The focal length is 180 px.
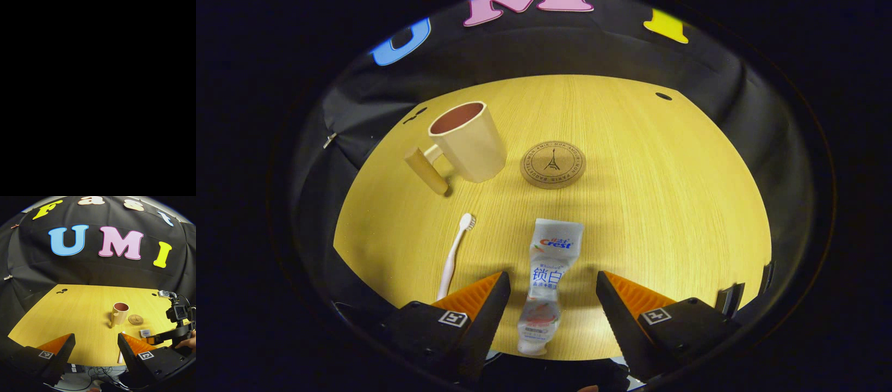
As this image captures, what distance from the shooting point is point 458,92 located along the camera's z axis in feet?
1.545

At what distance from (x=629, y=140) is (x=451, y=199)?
0.976 ft

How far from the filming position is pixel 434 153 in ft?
0.534

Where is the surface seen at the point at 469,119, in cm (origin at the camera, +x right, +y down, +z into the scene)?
(-10.3, -12.5, 19.6)

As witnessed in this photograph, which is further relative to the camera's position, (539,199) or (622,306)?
(539,199)

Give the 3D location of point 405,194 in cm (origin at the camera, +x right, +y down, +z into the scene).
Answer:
(-25.9, -1.1, 24.8)

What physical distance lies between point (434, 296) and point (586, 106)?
458mm

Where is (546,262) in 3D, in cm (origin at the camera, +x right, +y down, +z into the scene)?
(0.1, 6.2, 14.6)

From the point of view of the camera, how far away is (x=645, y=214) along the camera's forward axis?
18.3cm

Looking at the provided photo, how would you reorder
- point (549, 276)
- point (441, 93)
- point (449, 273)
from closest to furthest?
point (549, 276), point (449, 273), point (441, 93)

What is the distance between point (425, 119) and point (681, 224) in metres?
0.696

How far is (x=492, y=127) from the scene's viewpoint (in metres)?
0.188

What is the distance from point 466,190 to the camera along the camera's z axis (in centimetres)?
23.0

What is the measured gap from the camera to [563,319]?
0.448 feet

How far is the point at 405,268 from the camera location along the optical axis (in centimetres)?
17.8

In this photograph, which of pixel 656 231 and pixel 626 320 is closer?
pixel 626 320

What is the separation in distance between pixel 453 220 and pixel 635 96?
1.687 feet

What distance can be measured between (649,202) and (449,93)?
770 millimetres

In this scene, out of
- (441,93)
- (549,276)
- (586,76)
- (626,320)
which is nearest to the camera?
(626,320)

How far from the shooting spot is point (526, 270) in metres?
0.169

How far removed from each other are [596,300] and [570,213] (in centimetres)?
11.3

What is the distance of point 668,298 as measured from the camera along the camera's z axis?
0.077 metres

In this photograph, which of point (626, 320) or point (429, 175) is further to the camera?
point (429, 175)
